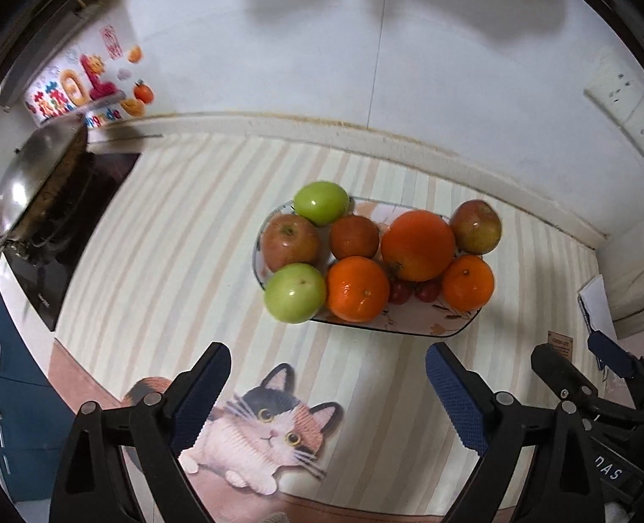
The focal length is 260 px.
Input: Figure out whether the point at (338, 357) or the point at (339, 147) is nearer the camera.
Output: the point at (338, 357)
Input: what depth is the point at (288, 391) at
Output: 25.2 centimeters
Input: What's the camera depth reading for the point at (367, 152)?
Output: 38.1 centimeters
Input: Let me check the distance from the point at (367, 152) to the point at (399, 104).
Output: 10.0 centimeters
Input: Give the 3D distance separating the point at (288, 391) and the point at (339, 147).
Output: 35.7 centimeters
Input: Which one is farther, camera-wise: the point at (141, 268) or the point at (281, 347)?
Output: the point at (141, 268)
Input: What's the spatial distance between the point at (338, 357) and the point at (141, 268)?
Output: 30.2 centimeters
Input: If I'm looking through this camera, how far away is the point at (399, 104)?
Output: 29.8 centimeters
